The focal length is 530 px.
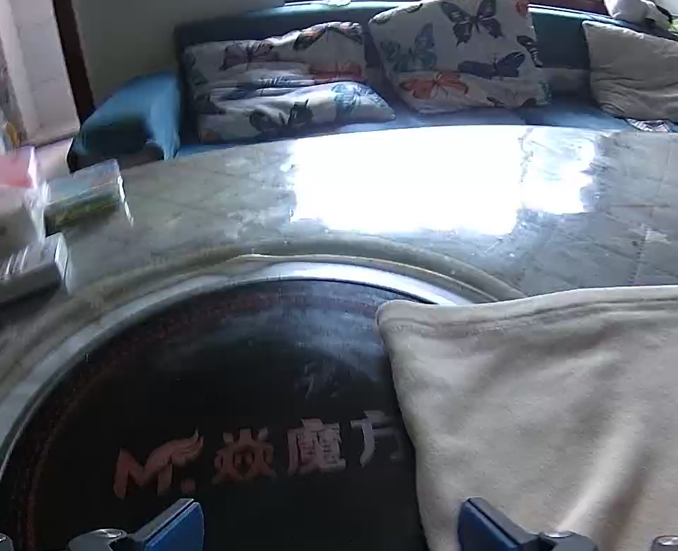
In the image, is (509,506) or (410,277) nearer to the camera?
(509,506)

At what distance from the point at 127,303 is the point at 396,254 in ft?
0.497

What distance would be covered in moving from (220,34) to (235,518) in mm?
1874

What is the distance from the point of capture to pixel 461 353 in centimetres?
21.7

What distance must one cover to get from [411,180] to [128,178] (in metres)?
0.244

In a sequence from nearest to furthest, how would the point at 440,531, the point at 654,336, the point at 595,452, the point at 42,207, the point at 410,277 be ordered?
the point at 440,531 < the point at 595,452 < the point at 654,336 < the point at 410,277 < the point at 42,207

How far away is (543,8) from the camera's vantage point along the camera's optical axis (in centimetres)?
184.1

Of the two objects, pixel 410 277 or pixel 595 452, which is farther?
pixel 410 277

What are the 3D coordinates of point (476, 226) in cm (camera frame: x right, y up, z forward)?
(8.4, 3.2, 31.7)

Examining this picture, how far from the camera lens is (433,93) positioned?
1.737 m

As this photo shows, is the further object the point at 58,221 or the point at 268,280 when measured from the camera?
the point at 58,221

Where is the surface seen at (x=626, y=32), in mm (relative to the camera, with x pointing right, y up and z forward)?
(1165, 1073, 1785)

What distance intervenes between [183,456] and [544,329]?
0.165 metres

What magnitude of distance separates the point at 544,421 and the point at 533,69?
192.7 cm

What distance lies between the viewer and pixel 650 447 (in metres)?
0.165

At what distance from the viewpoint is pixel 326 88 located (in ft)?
5.332

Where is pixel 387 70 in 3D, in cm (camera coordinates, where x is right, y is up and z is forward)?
(16.9, 74.2, 178.0)

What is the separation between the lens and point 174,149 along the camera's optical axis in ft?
4.578

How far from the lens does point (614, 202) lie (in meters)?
0.351

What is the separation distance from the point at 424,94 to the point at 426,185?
150.2 cm

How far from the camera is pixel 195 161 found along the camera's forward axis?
45.3 centimetres

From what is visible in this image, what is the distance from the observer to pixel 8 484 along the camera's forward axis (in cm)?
17.4

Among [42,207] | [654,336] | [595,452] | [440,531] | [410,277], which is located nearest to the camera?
[440,531]
